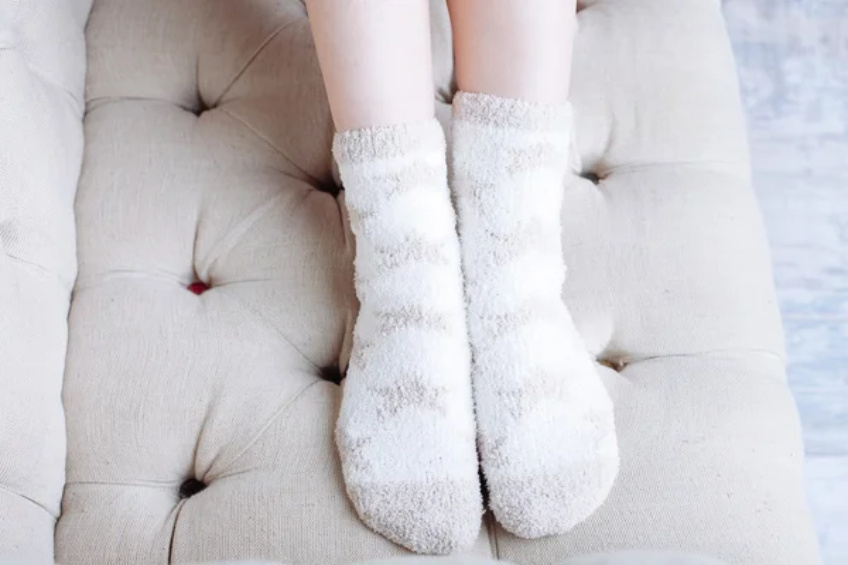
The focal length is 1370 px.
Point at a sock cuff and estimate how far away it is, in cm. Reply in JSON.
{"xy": [510, 113], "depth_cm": 102.7}
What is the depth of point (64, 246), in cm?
105.4
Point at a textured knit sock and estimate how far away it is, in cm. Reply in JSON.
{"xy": [525, 318], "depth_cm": 100.0}
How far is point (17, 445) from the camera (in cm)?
94.6
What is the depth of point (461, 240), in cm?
104.0
